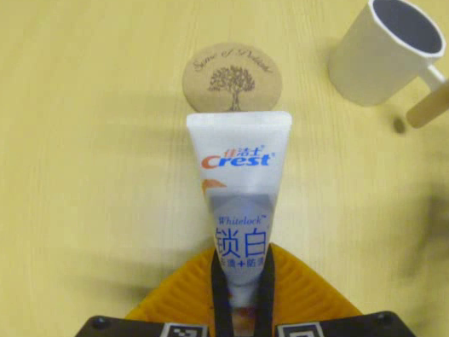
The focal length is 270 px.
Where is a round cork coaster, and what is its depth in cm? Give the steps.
Location: (231, 81)
Edges: (182, 78), (280, 76)
Size in the image = √((280 - 182)² + (78 - 76)²) = 98 px
Physical size ≈ 10.2 cm
Depth = focal length × physical size / size in the image = 270 × 10.2 / 98 = 28.1 cm
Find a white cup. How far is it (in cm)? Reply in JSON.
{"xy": [390, 49], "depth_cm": 18.6}
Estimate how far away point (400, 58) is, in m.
0.187
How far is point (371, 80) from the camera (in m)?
0.231
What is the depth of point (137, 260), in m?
0.194
